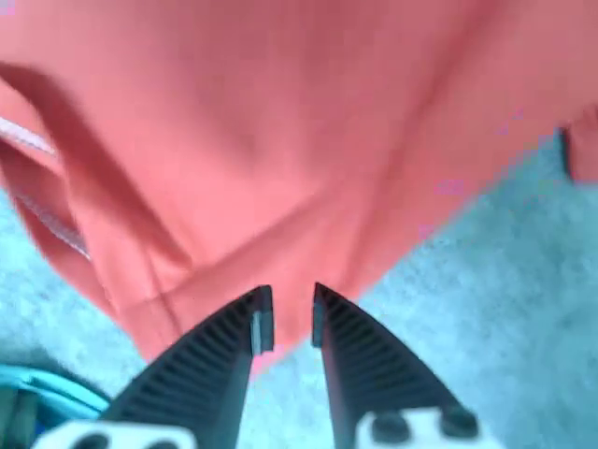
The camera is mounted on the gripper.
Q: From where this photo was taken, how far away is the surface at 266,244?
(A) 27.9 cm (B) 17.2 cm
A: (B) 17.2 cm
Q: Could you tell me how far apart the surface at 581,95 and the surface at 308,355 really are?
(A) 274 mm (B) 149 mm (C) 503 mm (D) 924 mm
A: (B) 149 mm
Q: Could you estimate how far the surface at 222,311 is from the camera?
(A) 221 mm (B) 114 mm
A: (B) 114 mm
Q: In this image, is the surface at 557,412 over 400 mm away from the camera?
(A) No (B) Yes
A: (A) No
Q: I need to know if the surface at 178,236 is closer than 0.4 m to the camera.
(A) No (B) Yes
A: (B) Yes
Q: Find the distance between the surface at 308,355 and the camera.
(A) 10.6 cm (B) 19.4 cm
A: (B) 19.4 cm
